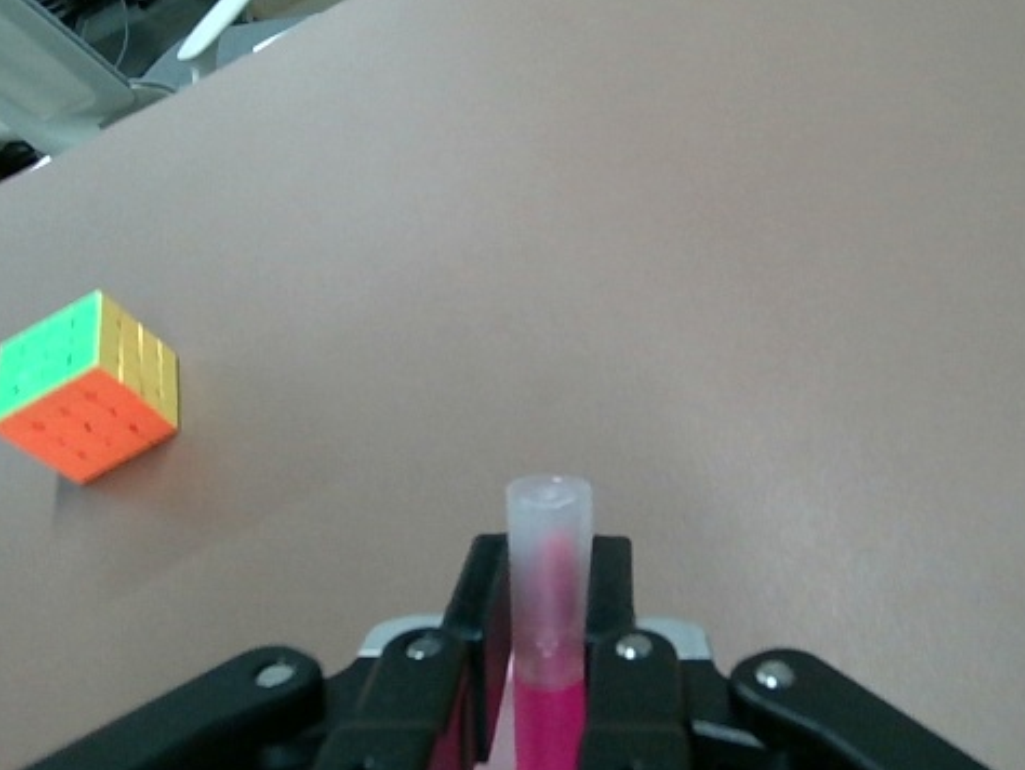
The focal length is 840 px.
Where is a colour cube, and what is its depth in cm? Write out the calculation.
Position in the image: (87, 390)
Endpoints: (42, 321), (122, 462)
Span in the image = √((122 − 42)² + (462 − 321)²) = 162 px
Actual span ≈ 8.2 cm
Distance from the camera = focal length × actual span ÷ span in the image = 840 × 8.2 ÷ 162 = 42.5 cm
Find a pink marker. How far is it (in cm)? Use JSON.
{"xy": [550, 645], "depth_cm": 14.3}
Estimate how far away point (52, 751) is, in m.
0.337
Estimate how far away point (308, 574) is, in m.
0.352
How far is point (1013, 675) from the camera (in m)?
0.247
